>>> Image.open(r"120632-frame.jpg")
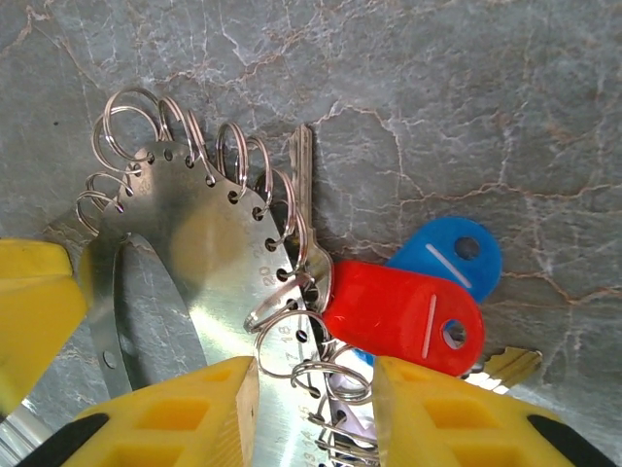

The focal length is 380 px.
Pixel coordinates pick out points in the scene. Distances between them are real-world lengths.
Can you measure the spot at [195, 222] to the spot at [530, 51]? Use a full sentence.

A straight line from the spot at [195, 222] to the spot at [530, 51] would be 0.10 meters long.

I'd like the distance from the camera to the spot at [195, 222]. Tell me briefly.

The spot at [195, 222] is at a depth of 0.13 meters.

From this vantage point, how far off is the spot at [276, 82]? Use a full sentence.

Looking through the camera, the spot at [276, 82] is about 0.11 meters away.

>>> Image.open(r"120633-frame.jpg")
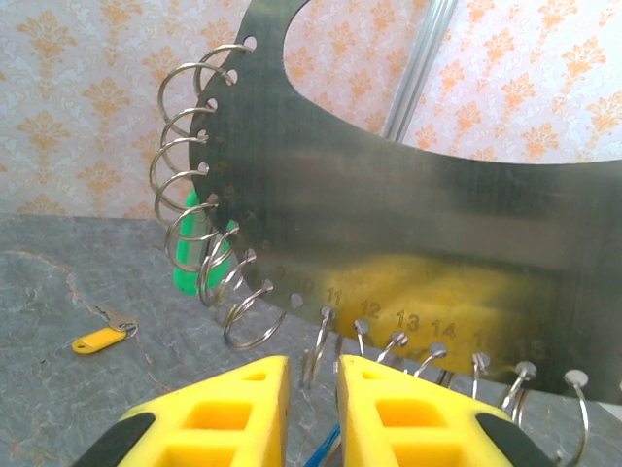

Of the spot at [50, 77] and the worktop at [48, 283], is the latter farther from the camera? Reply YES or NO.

NO.

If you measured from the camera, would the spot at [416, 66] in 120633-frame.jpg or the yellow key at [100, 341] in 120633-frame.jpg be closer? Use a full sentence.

Of the spot at [416, 66] in 120633-frame.jpg and the yellow key at [100, 341] in 120633-frame.jpg, nearest the camera position is the yellow key at [100, 341] in 120633-frame.jpg.

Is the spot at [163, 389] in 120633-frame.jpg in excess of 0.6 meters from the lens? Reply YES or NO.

NO.

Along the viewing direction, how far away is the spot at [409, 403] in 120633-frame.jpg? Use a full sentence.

As far as I can tell, the spot at [409, 403] in 120633-frame.jpg is 0.07 meters from the camera.

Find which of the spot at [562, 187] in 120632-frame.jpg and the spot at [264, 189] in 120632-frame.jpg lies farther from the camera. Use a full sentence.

Between the spot at [562, 187] in 120632-frame.jpg and the spot at [264, 189] in 120632-frame.jpg, the more distant from the lens is the spot at [264, 189] in 120632-frame.jpg.

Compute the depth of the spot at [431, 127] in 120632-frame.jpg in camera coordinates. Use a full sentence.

The camera sees the spot at [431, 127] in 120632-frame.jpg at a depth of 0.09 meters.

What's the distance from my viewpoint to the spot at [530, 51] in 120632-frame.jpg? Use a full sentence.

The spot at [530, 51] in 120632-frame.jpg lies at roughly 0.08 meters from the camera.

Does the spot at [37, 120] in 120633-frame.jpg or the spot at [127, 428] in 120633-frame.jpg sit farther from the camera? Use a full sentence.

Of the pair the spot at [37, 120] in 120633-frame.jpg and the spot at [127, 428] in 120633-frame.jpg, the one farther out is the spot at [37, 120] in 120633-frame.jpg.

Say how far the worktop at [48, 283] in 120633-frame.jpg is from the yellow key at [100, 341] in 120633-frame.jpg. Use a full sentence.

The worktop at [48, 283] in 120633-frame.jpg and the yellow key at [100, 341] in 120633-frame.jpg are 0.11 meters apart.

